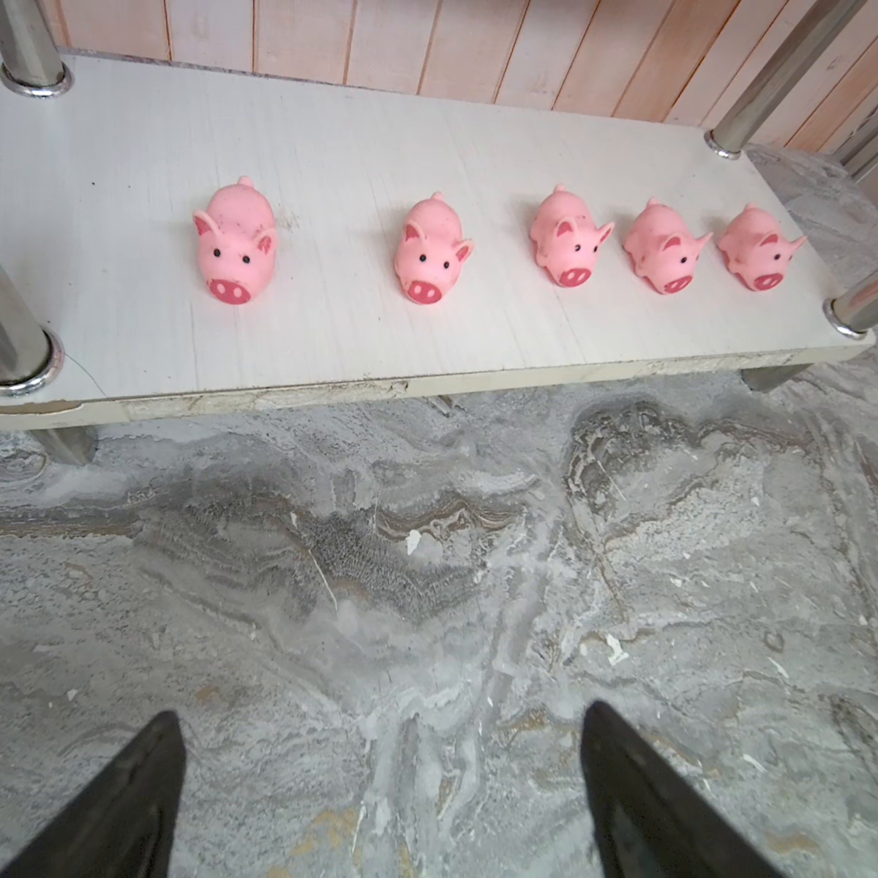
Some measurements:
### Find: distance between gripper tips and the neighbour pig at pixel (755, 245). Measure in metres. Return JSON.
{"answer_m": 0.333}

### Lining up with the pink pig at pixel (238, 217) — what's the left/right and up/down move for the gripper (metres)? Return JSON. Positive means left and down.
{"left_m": 0.059, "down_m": -0.076}

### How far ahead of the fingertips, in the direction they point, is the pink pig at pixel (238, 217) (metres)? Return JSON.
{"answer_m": 0.153}

